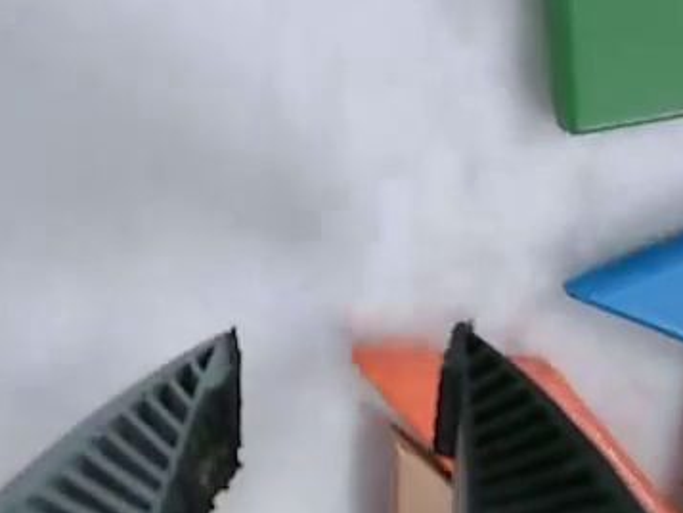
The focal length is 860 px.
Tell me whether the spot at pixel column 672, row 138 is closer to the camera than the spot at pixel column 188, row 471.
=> no
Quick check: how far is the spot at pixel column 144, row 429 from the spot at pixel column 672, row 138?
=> I get 3.8 inches.
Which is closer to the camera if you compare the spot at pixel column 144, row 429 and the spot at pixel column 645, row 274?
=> The closer one is the spot at pixel column 144, row 429.
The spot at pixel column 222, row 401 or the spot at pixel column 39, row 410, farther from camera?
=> My answer is the spot at pixel column 39, row 410.
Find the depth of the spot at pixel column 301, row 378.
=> Depth: 6.0 inches.
